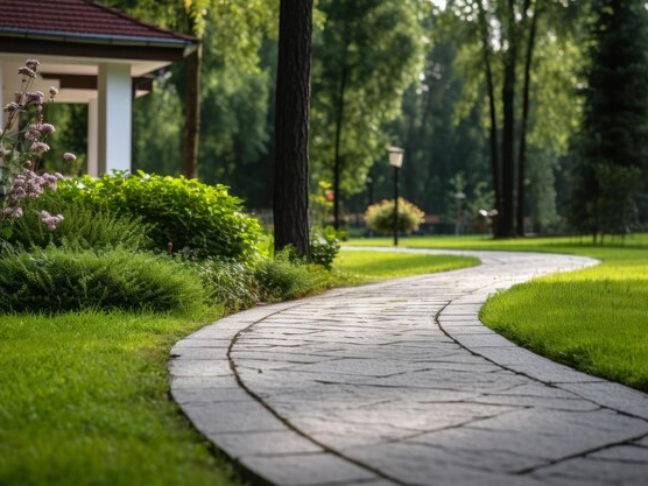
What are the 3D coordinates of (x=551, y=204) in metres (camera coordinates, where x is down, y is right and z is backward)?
(-2.45, 14.49, -61.02)

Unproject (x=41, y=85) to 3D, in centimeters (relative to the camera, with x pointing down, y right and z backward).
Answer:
(-350, -628, -2121)

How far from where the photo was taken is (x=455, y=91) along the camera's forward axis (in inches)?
2986

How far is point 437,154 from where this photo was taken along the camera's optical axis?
2919 inches

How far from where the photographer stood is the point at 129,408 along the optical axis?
4320 millimetres

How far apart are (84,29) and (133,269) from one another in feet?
27.8

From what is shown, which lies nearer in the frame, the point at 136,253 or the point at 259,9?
the point at 136,253

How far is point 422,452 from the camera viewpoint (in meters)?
3.71

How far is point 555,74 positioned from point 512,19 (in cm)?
324

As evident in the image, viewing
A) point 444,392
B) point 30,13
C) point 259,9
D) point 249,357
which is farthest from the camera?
point 259,9

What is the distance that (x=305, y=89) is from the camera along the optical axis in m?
12.4

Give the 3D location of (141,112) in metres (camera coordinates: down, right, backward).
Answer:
(-5.93, -8.29, -43.42)

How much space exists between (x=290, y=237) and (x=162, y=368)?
6949 millimetres

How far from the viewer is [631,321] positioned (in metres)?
7.34

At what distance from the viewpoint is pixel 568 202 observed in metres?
26.6

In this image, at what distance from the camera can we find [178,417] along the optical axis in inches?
167

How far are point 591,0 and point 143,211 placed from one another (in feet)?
84.3

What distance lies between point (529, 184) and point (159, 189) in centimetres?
5151

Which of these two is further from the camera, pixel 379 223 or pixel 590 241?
pixel 379 223

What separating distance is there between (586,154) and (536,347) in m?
25.0

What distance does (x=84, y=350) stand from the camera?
5834 millimetres

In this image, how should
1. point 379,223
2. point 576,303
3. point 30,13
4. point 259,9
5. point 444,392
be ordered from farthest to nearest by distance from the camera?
point 379,223 > point 259,9 > point 30,13 > point 576,303 > point 444,392

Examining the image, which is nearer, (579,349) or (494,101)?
(579,349)
